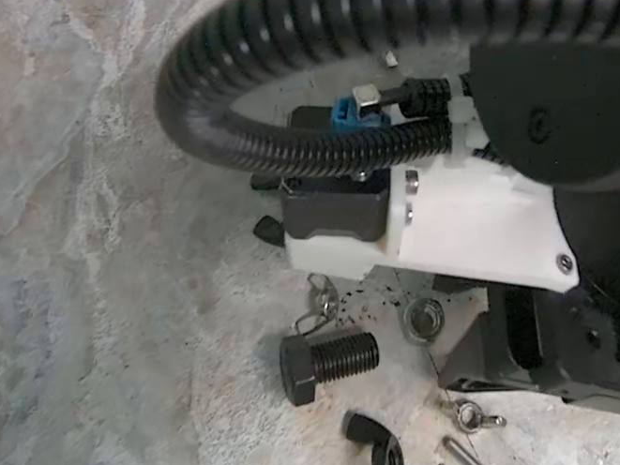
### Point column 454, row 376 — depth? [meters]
0.266m

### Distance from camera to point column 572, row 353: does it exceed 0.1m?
yes

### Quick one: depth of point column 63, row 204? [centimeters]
32.1cm

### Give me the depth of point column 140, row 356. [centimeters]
29.9cm

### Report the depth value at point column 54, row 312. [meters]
0.305m

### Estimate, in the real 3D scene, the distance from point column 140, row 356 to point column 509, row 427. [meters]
0.164m

